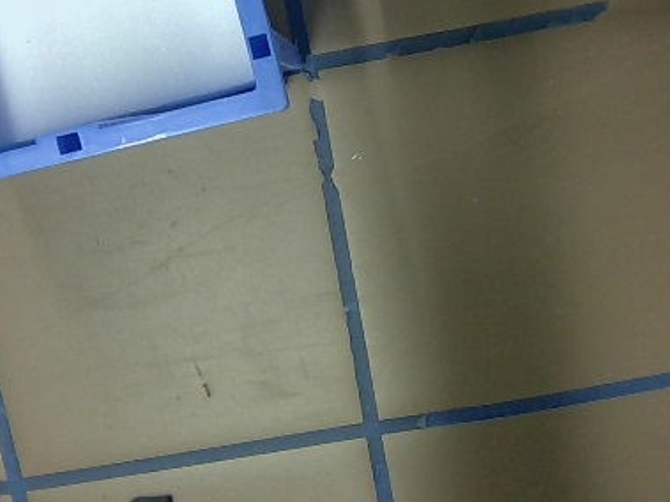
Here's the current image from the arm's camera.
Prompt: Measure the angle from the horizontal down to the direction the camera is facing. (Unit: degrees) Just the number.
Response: 78

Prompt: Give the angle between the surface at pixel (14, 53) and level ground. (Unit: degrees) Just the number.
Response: 2

